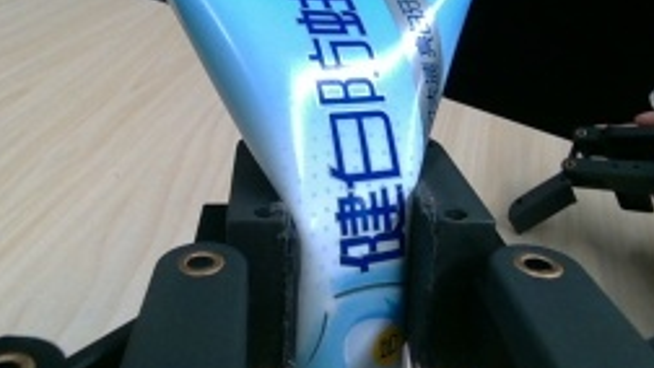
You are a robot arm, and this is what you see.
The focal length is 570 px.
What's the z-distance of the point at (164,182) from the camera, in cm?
31.4 centimeters

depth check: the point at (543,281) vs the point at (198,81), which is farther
The point at (198,81)

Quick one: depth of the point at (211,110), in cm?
37.3 centimeters

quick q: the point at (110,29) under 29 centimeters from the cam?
No

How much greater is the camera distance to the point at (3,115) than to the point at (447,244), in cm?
24.8 centimeters

